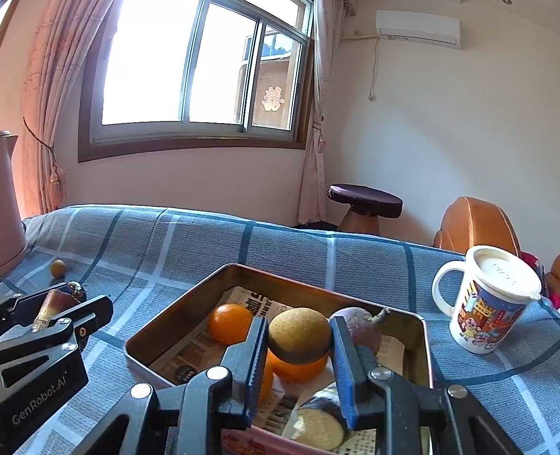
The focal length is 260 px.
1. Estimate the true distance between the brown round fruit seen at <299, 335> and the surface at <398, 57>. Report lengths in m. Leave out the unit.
2.636
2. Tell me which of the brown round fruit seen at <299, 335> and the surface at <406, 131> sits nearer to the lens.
brown round fruit seen at <299, 335>
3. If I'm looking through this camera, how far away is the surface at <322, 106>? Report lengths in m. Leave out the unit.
2.134
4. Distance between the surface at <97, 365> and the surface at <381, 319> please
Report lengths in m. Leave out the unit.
0.244
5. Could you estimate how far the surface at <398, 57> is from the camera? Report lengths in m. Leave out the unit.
1.843
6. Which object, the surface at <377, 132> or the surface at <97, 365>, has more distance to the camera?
surface at <377, 132>
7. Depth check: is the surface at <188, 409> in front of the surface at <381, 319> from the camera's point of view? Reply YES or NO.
YES
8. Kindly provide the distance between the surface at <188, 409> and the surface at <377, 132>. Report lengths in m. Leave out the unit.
2.492
